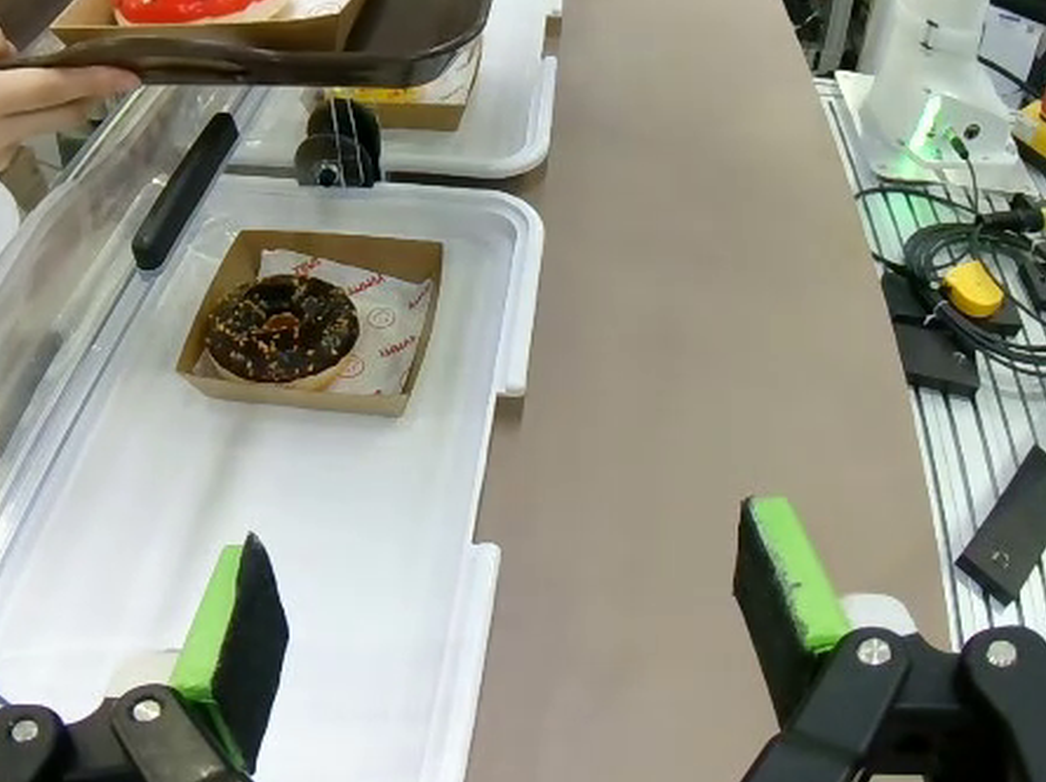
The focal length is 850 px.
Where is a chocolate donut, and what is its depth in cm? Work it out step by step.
Pixel: (280, 329)
Edges: (210, 322), (354, 337)
Size in pixels = √((354 − 210)² + (337 − 322)²) = 145 px
Actual size ≈ 9.1 cm
Distance from the camera = focal length × actual size / size in pixels = 850 × 9.1 / 145 = 53.3 cm
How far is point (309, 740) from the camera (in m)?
0.35
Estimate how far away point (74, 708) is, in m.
0.36
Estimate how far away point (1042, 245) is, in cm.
75.2
